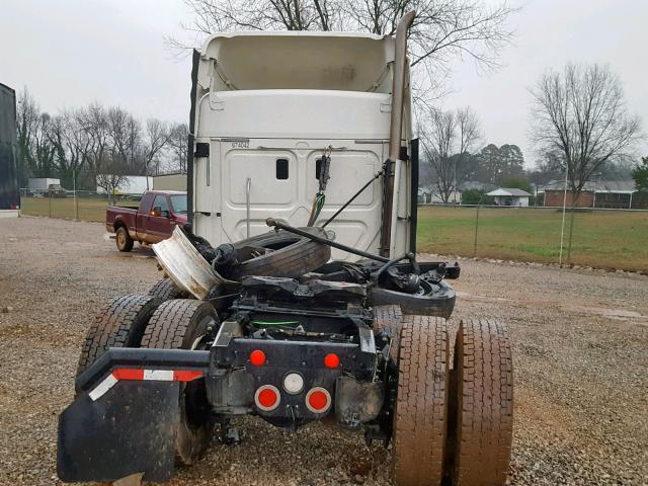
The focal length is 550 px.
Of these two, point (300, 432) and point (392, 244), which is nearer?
point (300, 432)

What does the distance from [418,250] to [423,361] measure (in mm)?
14677

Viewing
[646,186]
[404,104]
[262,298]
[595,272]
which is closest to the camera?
[262,298]

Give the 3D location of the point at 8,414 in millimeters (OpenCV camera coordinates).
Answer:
(-2269, 1235, 3922)

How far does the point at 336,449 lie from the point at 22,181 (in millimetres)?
74411

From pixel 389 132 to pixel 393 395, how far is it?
280cm

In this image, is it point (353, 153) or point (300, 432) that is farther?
point (353, 153)

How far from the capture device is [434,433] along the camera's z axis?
2611 millimetres

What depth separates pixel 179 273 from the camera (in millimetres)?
3488

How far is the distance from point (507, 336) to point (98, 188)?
6738 centimetres

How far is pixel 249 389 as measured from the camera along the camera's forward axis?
258 centimetres

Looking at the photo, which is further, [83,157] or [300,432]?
[83,157]

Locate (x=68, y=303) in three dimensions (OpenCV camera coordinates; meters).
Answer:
(-3.82, 0.90, 8.16)

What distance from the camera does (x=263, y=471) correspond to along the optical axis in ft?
10.5

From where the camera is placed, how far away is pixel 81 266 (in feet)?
40.4

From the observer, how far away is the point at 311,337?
10.4 feet

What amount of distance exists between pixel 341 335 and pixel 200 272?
3.33 feet

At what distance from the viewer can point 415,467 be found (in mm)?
2652

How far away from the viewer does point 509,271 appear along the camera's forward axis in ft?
42.8

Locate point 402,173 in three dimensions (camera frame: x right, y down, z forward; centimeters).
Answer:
(72, -64, 502)

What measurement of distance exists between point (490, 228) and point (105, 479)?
25.1 metres

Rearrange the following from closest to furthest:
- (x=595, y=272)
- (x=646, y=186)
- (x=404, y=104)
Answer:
(x=404, y=104), (x=595, y=272), (x=646, y=186)

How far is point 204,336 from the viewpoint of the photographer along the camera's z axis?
126 inches
